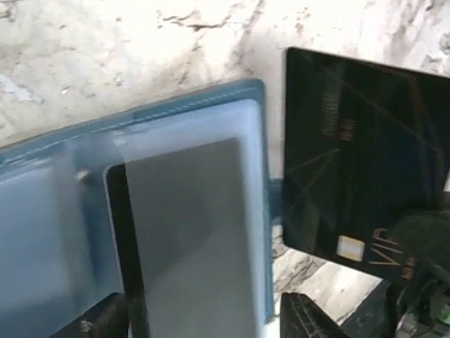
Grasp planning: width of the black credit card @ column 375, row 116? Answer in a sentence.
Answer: The real-world width of the black credit card @ column 375, row 116 is close to 0.052 meters.
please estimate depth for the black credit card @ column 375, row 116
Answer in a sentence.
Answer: The black credit card @ column 375, row 116 lies at roughly 0.156 meters from the camera.
